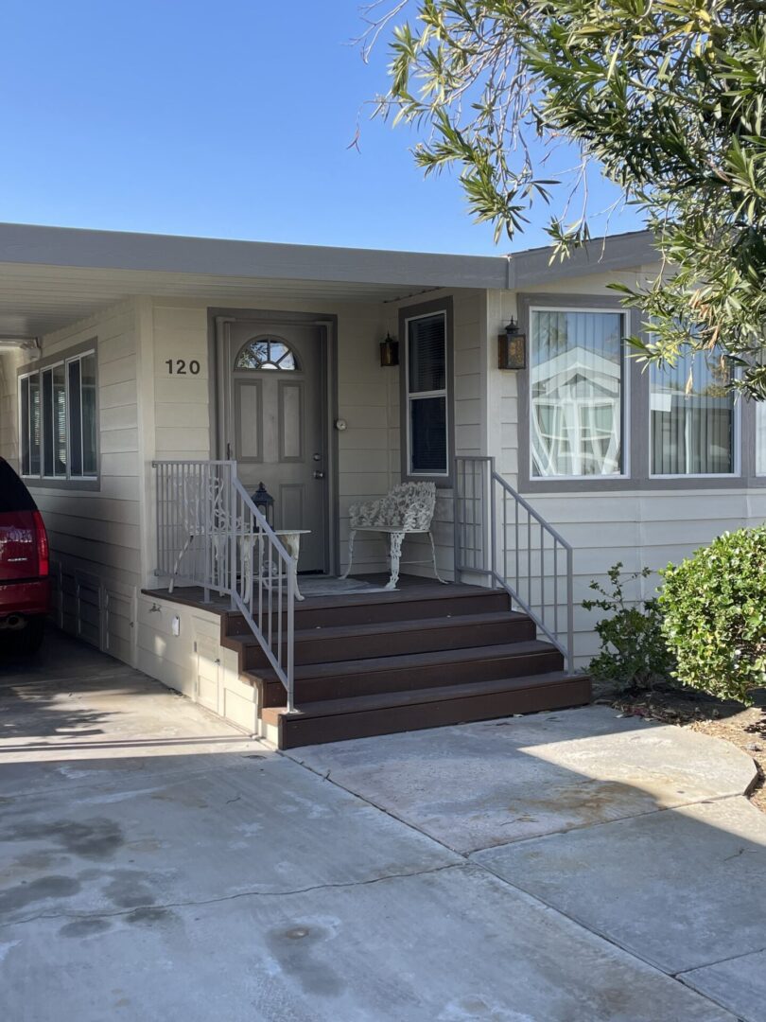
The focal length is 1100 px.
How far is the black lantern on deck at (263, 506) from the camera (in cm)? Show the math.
Edge pixels: (261, 482), (271, 526)
Physical size ≈ 33.1 cm
Apparent size = √((271 - 261)² + (526 - 482)²) = 45 px
Distance from the camera = focal length · physical size / apparent size = 1100 · 33.1 / 45 = 809.1 cm
